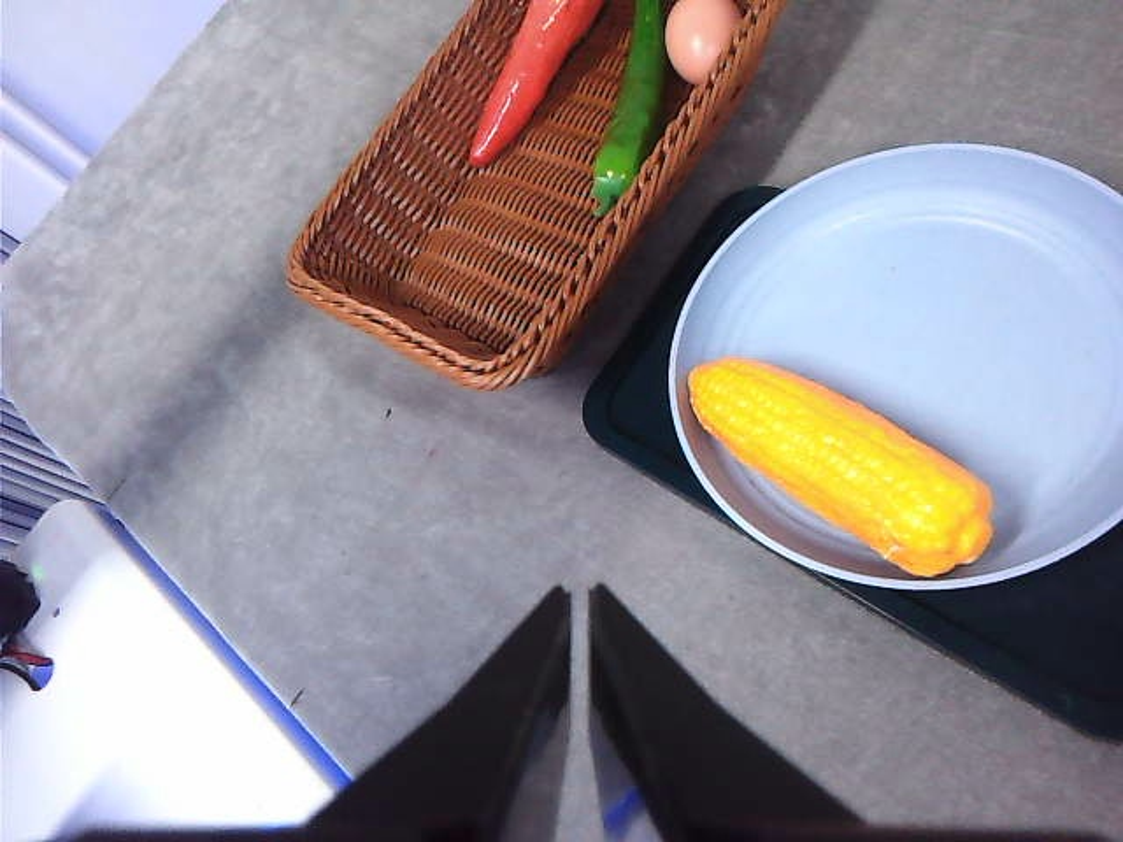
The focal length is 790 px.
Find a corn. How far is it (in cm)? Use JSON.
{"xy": [841, 462], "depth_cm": 29.4}
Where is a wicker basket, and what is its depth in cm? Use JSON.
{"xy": [472, 262], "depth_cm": 46.4}
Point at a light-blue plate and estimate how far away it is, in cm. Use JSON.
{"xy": [985, 262], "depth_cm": 34.4}
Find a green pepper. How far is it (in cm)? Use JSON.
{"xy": [627, 116], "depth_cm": 42.6}
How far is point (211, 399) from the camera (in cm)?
51.9
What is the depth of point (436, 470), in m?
0.424
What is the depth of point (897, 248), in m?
0.363
